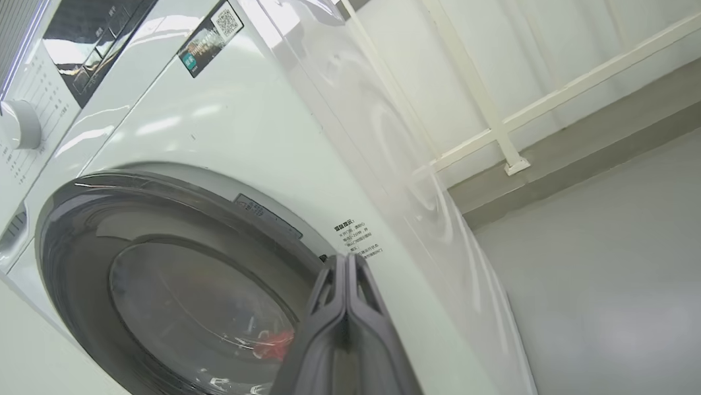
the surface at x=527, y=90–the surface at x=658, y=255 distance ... 68.5 centimetres
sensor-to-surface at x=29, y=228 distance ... 40.3 centimetres
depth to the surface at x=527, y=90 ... 113.6 centimetres
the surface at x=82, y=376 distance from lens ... 139.1 centimetres
